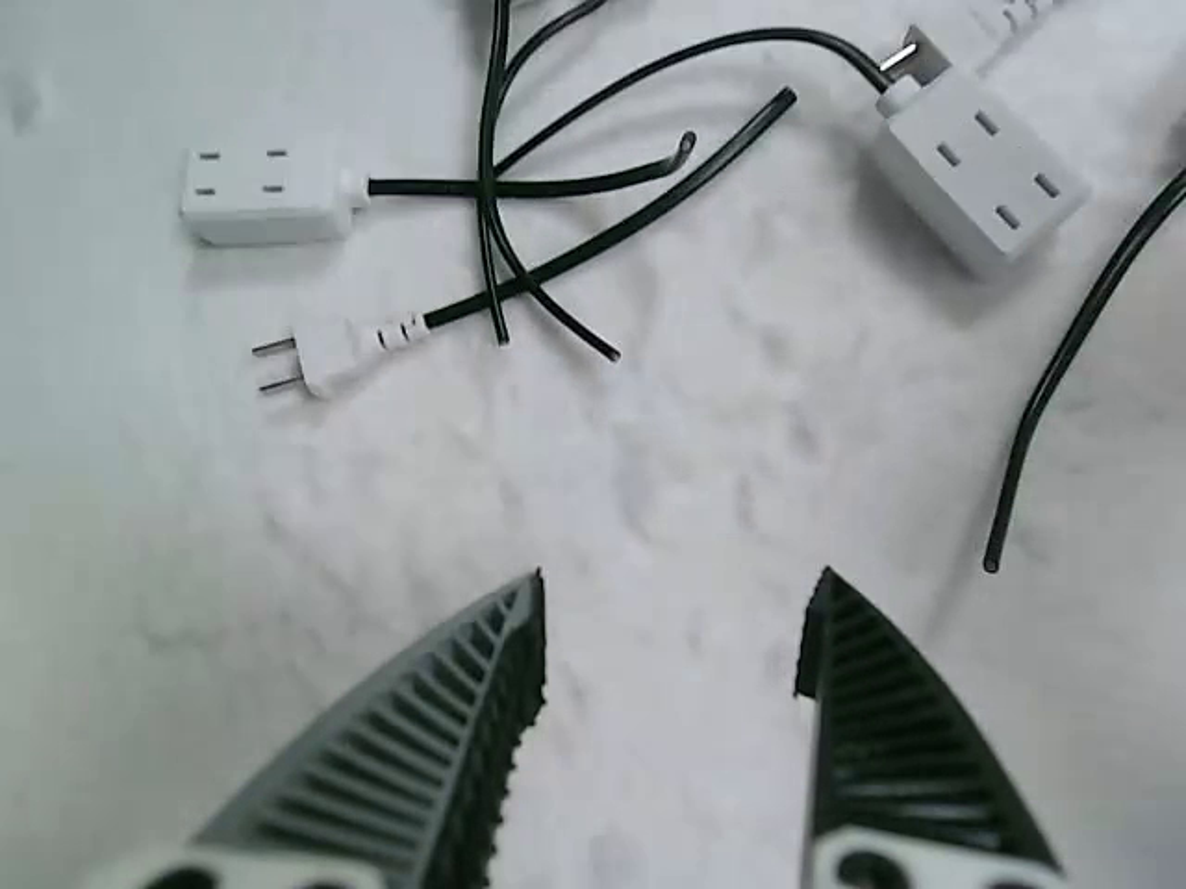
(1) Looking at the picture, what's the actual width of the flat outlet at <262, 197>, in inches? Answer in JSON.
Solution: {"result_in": 1.1}
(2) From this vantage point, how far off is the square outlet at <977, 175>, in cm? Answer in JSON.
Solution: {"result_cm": 21.0}
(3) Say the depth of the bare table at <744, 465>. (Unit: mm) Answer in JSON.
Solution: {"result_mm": 228}
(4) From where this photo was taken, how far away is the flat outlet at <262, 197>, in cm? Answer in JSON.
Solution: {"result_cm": 25.2}
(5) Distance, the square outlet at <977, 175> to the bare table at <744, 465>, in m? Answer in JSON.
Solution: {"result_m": 0.093}
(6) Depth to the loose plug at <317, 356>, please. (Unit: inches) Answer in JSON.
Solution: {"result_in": 9.8}
